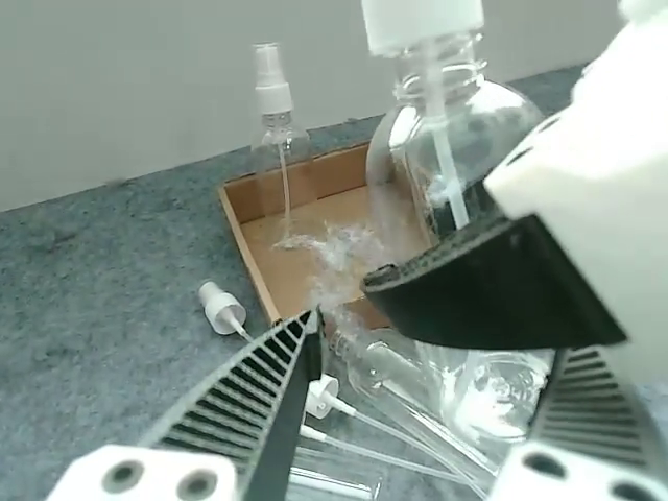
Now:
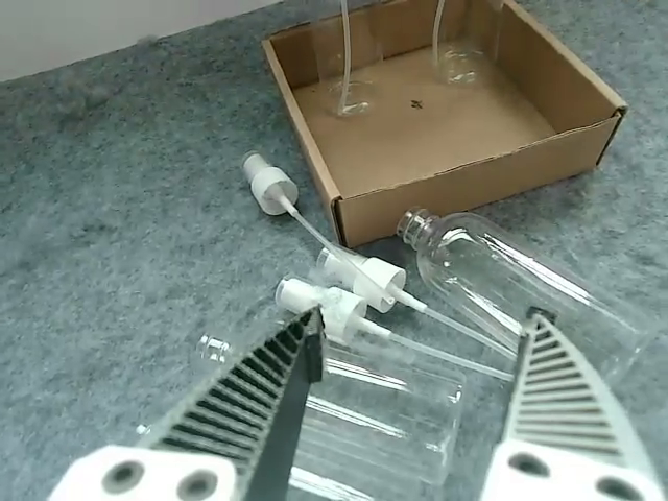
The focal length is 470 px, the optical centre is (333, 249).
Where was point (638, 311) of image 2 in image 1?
hidden
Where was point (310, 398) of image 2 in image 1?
hidden
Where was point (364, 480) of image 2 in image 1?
out of view
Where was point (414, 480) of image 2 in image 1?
out of view
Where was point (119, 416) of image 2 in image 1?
out of view
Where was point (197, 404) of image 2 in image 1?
on the gripper
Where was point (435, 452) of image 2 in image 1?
out of view
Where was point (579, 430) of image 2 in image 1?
on the gripper
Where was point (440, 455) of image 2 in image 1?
out of view
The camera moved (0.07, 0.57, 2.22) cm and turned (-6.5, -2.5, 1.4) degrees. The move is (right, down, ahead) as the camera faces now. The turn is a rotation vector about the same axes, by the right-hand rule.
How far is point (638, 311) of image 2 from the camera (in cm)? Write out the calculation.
Match in image 1: hidden, so can't triangulate
Depth: about 21.4 cm
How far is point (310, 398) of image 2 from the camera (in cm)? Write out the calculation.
Match in image 1: hidden, so can't triangulate
Depth: about 21.1 cm
